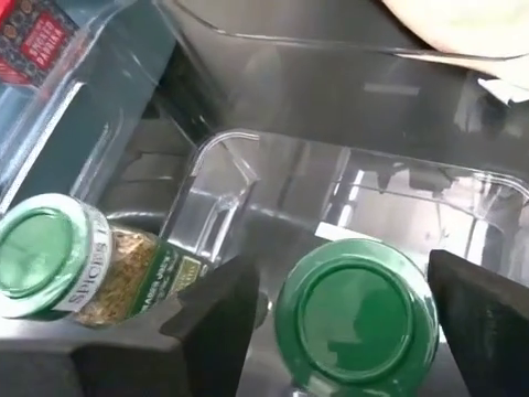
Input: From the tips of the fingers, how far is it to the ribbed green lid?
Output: 18 millimeters.
